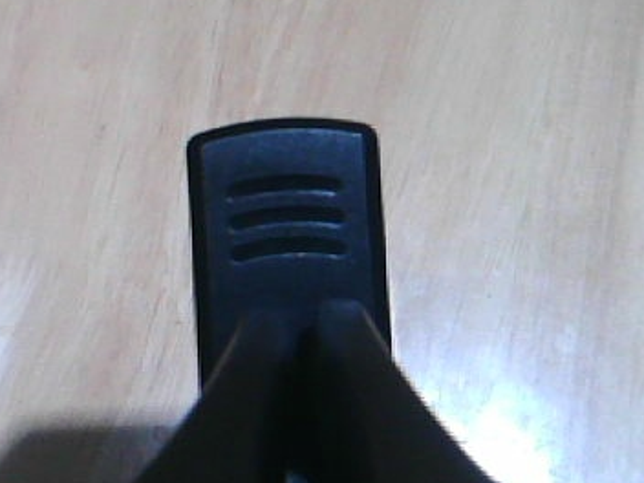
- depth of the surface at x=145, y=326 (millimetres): 234
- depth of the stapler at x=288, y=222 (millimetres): 145
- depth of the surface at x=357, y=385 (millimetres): 96
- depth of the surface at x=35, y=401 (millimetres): 230
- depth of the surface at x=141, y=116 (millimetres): 250
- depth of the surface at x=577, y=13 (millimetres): 253
